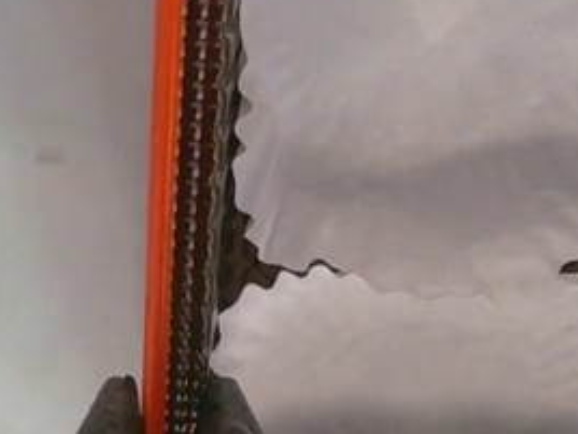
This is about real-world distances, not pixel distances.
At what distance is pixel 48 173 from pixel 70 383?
42 mm

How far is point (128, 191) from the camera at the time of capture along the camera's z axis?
16.4 cm

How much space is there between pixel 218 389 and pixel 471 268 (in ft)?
0.174

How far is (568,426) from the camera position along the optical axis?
17.1cm

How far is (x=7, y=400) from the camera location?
17.7 centimetres

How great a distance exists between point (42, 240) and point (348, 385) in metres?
0.061

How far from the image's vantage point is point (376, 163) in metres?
0.155

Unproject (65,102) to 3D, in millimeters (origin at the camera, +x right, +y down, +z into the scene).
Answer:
(-39, -20, 158)

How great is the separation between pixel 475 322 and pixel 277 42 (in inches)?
2.35

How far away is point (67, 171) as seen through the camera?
162mm

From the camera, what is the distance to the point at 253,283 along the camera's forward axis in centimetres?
15.7

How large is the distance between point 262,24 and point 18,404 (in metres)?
0.089

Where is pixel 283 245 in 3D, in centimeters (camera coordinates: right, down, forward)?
(-0.1, 0.5, 15.7)

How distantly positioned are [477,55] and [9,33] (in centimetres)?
7.7

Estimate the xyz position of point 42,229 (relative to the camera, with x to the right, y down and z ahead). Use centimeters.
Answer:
(-4.5, 0.2, 16.5)

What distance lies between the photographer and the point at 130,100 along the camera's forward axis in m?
0.159

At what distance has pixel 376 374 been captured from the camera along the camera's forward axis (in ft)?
0.543

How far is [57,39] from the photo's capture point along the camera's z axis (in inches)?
6.11
